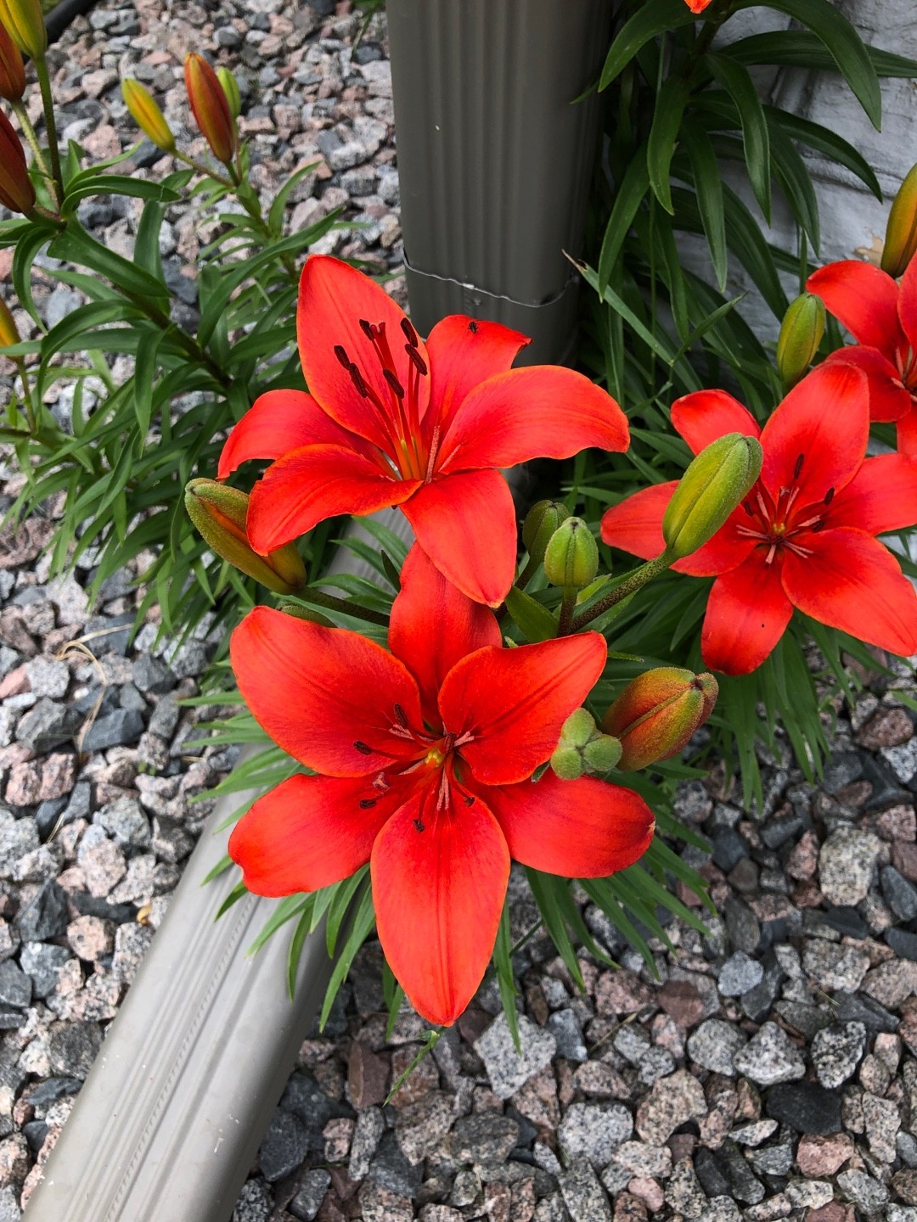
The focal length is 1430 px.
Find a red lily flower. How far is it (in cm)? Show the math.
Location: (424, 774)
Endpoints: (267, 608), (505, 891)
Apparent size = √((505 − 267)² + (891 − 608)²) = 370 px
Real size ≈ 12.4 cm
Depth = focal length × real size ÷ apparent size = 1430 × 12.4 ÷ 370 = 47.9 cm
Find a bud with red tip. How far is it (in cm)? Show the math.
Location: (233, 536)
Endpoints: (188, 484), (295, 591)
Apparent size = √((295 − 188)² + (591 − 484)²) = 151 px
Real size ≈ 5.2 cm
Depth = focal length × real size ÷ apparent size = 1430 × 5.2 ÷ 151 = 49.2 cm
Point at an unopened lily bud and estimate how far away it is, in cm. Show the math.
Location: (711, 491)
Endpoints: (667, 552), (749, 438)
Apparent size = √((749 − 667)² + (552 − 438)²) = 140 px
Real size ≈ 4.6 cm
Depth = focal length × real size ÷ apparent size = 1430 × 4.6 ÷ 140 = 47.0 cm
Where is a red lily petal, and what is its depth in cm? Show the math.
Location: (439, 901)
Endpoints: (432, 796), (436, 1023)
Apparent size = √((436 − 432)² + (1023 − 796)²) = 227 px
Real size ≈ 7.4 cm
Depth = focal length × real size ÷ apparent size = 1430 × 7.4 ÷ 227 = 46.6 cm
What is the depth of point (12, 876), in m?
0.843
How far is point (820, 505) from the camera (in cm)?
56.4
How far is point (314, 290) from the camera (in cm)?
51.9
